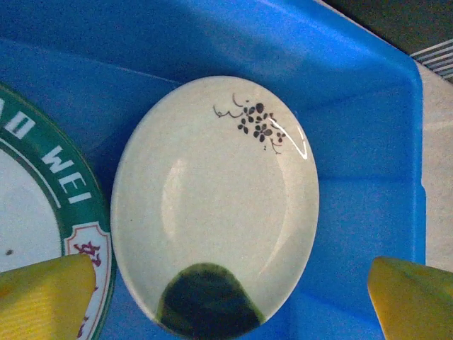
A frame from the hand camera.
Q: Give me the side offset to the blue rectangular plastic bin at (95, 61), measured from the fingertips.
A: 7.5 cm left, approximately.
Q: Give me the side offset to the cream shallow plate at (216, 196), measured from the fingertips.
A: 0.9 cm left, approximately.
Q: I need the approach-axis distance from the fingertips to the cream shallow plate at (216, 196).
A: 8.1 cm more.
Q: If I want the jaws centered on the blue rectangular plastic bin at (95, 61) vertically in the wrist view, how far up or down do I go?
A: Shift 5.7 cm up to line up.
Q: How much distance separates the camera from the blue rectangular plastic bin at (95, 61)?
A: That's 15.1 cm.
